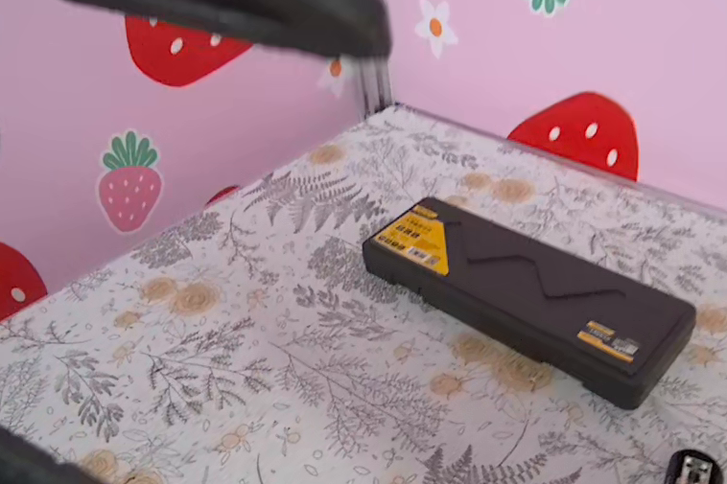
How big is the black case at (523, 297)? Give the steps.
True span: about 24.6 cm
Edge pixels: (376, 233), (671, 362)
Span in the image = sqrt((671 - 376)^2 + (362 - 233)^2) = 322 px
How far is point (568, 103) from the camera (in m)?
0.650
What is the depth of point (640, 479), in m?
0.374
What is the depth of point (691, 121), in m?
0.570
